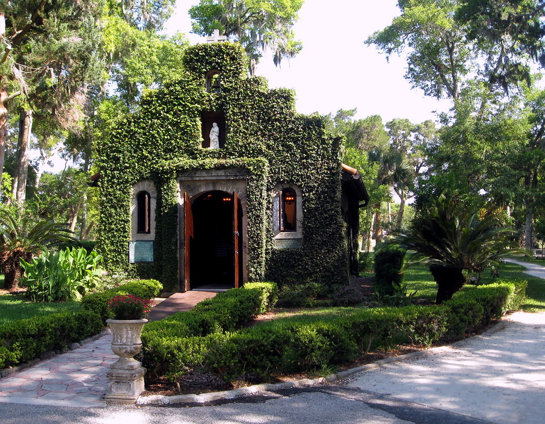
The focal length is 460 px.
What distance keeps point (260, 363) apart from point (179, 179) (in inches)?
355

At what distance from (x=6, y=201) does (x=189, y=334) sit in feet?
109

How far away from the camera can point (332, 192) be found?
14.4 m

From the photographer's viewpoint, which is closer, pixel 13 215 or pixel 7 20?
pixel 13 215

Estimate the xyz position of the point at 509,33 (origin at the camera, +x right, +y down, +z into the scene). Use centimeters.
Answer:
(904, -680, 1761)

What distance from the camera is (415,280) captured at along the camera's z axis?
2023 centimetres

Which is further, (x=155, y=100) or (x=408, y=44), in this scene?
(x=408, y=44)

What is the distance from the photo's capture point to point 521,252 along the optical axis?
37.5 feet

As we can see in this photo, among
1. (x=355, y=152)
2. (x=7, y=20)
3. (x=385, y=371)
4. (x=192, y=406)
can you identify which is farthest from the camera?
(x=355, y=152)

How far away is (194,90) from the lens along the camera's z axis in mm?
15195

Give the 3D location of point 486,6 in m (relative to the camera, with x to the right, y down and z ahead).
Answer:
(8.14, -7.82, 17.56)

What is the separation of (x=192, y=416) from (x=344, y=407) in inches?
73.4

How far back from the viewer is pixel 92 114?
30.7 meters

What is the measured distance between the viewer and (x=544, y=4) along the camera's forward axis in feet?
52.1

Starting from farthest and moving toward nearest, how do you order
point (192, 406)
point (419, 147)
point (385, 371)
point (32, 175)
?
1. point (32, 175)
2. point (419, 147)
3. point (385, 371)
4. point (192, 406)

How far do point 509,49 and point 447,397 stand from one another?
17.7 metres

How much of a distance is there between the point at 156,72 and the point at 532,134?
1029 inches

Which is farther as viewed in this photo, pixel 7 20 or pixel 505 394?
pixel 7 20

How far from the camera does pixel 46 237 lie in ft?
49.9

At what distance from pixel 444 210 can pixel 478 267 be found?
178 cm

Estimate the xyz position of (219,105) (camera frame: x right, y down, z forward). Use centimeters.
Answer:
(-175, -349, 1515)

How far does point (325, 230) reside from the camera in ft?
47.1

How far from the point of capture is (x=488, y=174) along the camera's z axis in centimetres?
2473
